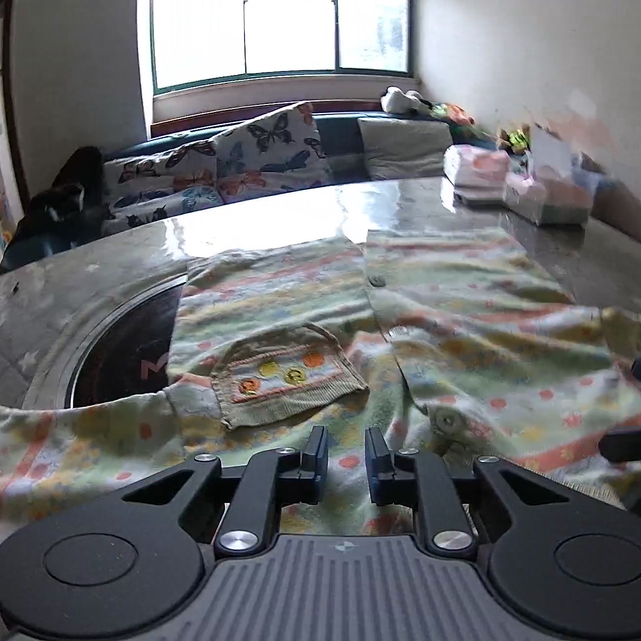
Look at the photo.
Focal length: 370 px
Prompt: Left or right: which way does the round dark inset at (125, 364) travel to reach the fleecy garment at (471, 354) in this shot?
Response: right

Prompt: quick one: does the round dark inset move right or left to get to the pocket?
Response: right

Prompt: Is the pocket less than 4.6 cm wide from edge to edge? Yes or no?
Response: no

